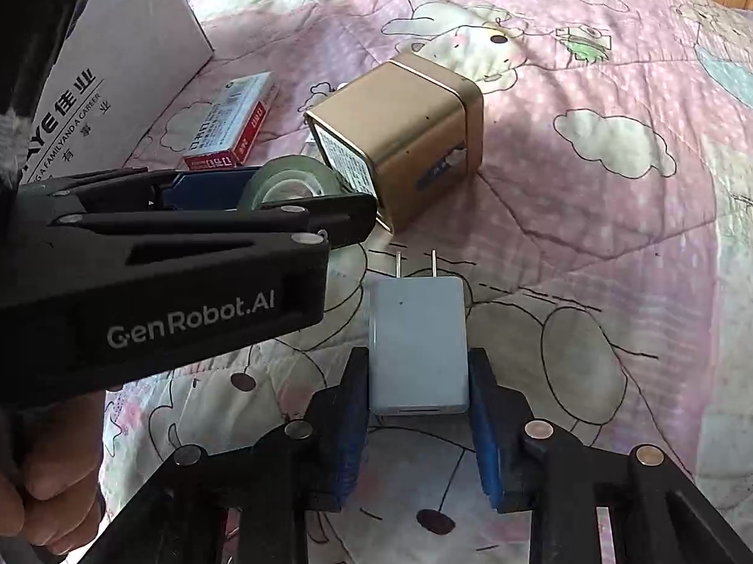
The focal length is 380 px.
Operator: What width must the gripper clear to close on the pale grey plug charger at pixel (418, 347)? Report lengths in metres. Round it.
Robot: roughly 0.03m
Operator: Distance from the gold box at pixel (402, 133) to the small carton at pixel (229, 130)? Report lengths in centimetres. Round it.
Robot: Roughly 11cm in a straight line.
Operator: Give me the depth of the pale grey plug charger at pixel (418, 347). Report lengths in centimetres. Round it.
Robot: Estimated at 11cm.
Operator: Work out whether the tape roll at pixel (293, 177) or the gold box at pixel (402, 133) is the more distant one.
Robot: The tape roll is further away.
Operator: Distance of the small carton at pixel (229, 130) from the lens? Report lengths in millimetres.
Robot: Roughly 175mm from the viewpoint.
